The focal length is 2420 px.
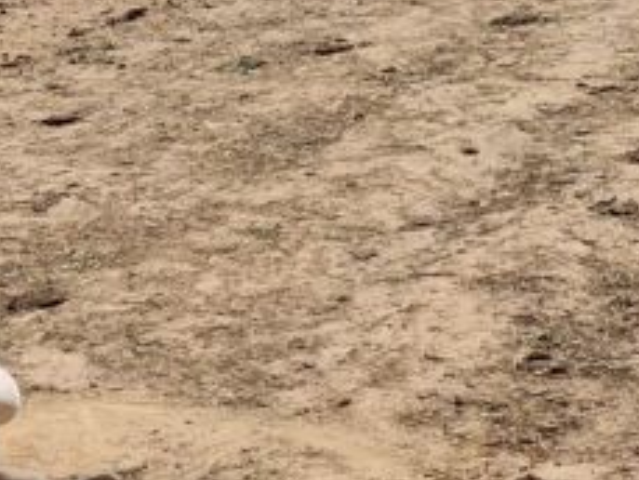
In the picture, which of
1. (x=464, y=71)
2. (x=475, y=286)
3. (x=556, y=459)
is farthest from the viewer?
(x=464, y=71)

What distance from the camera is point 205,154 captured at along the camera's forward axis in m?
7.19

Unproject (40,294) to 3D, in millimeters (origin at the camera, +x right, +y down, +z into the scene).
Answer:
(-719, 140, 6269)

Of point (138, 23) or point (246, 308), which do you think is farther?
point (138, 23)

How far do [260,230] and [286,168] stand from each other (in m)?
0.48

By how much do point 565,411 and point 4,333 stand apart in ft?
4.99

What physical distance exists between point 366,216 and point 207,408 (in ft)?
4.07

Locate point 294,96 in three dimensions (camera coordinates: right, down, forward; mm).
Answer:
(-79, -454, 7645)

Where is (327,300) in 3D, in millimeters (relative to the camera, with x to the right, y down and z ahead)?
(21, 150, 6050)

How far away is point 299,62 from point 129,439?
2864 millimetres

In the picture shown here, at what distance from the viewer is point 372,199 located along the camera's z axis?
668 centimetres

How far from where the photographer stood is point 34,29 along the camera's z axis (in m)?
8.65

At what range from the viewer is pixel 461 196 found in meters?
6.66

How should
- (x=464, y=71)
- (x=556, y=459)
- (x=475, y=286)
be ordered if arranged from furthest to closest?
(x=464, y=71), (x=475, y=286), (x=556, y=459)

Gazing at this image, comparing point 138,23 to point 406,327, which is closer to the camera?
point 406,327

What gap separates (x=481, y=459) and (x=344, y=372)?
595mm

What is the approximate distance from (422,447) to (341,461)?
19 cm

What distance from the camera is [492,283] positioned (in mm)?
6023

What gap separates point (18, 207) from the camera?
6.91 m

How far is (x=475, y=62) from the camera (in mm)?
7765

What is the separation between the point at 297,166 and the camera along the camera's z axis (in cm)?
701

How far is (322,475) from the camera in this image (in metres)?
5.03
